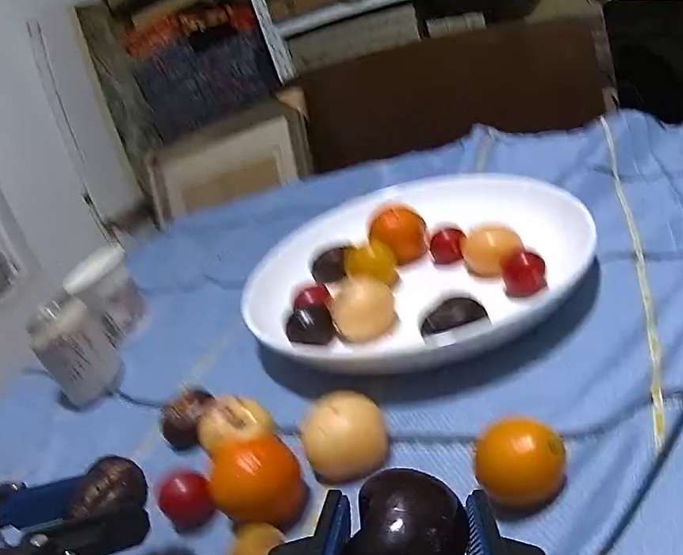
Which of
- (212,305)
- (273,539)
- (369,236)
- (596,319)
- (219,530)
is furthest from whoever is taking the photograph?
(212,305)

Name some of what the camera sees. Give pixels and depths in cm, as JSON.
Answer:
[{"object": "dark plum", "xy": [406, 533], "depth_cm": 9.5}, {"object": "orange fruit", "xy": [519, 461], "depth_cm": 16.5}]

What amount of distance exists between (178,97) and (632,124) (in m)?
1.550

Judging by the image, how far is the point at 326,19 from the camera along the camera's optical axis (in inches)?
50.83

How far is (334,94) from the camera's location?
136.9cm

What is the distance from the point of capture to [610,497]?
0.153 m

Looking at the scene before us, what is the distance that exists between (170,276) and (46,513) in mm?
436

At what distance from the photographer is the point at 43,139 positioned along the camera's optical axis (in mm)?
1348

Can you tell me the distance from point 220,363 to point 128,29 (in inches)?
69.00

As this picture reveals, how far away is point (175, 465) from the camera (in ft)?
0.919

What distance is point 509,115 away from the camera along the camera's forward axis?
47.84 inches

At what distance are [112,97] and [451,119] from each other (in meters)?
1.195

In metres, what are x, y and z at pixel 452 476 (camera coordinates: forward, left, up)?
(0.206, -0.050, -0.090)

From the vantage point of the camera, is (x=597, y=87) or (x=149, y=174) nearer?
(x=597, y=87)

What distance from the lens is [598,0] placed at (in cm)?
106.0

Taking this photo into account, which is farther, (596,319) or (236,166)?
(236,166)

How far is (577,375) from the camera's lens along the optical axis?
0.230 meters

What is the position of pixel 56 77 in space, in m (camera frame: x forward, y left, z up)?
(1.366, 0.973, 0.728)
